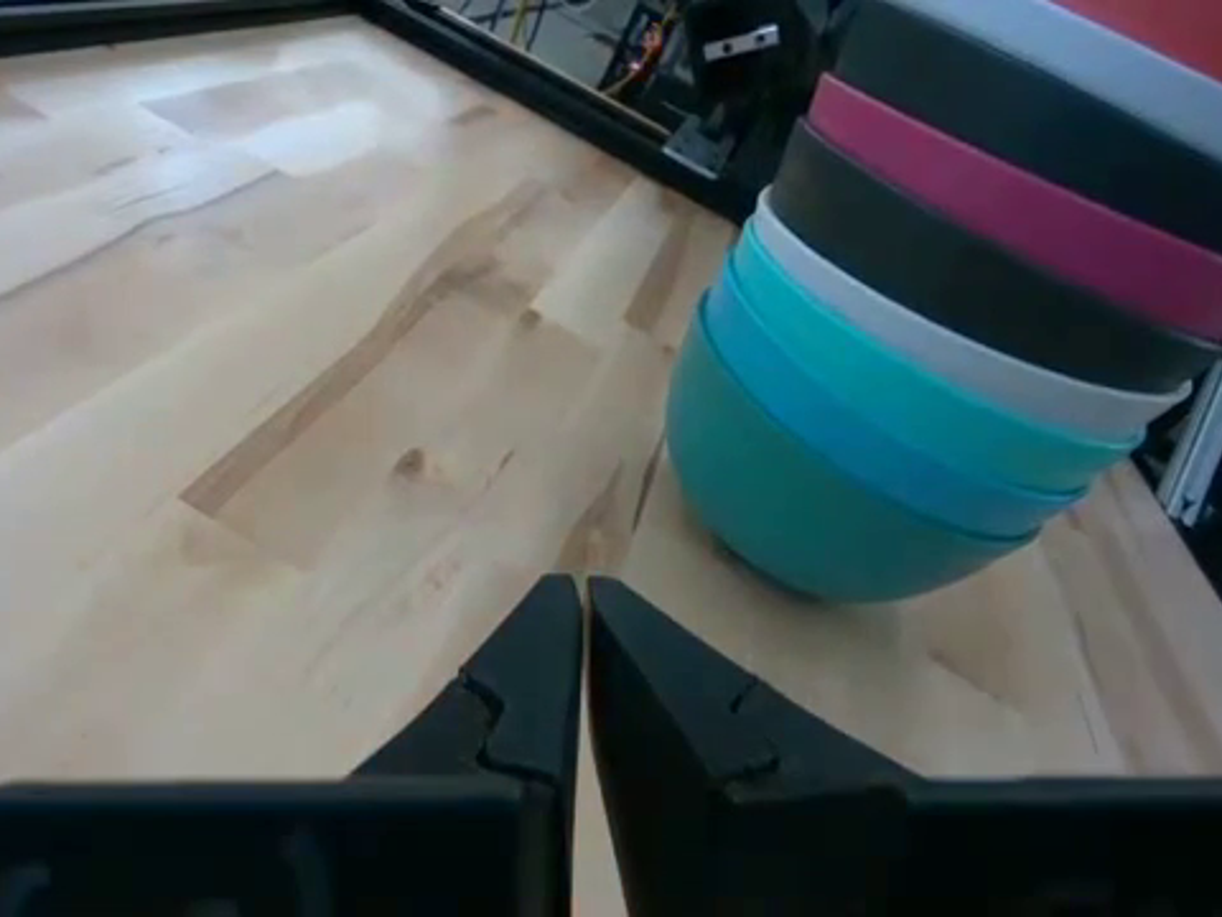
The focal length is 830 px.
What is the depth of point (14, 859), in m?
0.036
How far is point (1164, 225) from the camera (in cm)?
20.0
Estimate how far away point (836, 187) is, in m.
0.247
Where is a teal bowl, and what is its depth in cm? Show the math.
Position in the image: (994, 444)
Opposite edges: (741, 286), (1091, 477)
Span in the image = √((1091 − 741)² + (477 − 286)²) = 399 px
Real span ≈ 13.0 cm
Depth = focal length × real span / span in the image = 830 × 13.0 / 399 = 27.0 cm
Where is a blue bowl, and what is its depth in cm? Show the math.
Position in the image: (989, 508)
Opposite edges: (706, 318), (1039, 526)
Span in the image = √((1039 − 706)² + (526 − 318)²) = 393 px
Real span ≈ 13.6 cm
Depth = focal length × real span / span in the image = 830 × 13.6 / 393 = 28.7 cm
